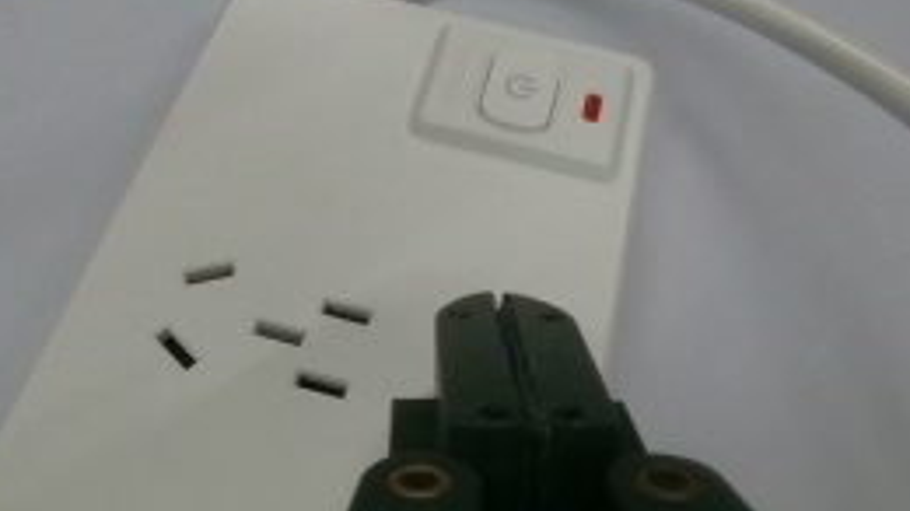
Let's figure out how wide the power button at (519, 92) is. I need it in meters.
0.012 m
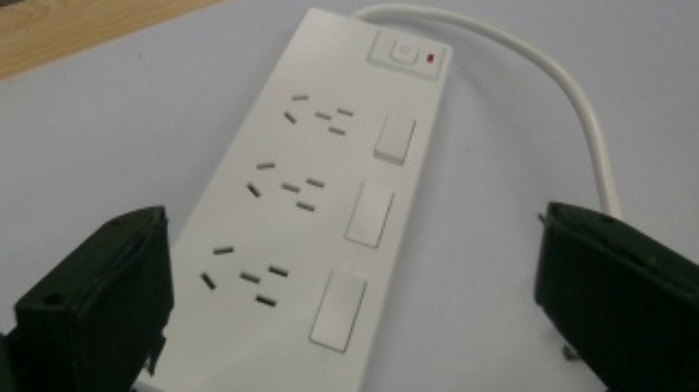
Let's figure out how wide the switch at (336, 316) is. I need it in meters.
0.014 m
